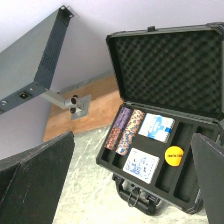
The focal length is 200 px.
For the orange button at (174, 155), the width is 0.04 m.
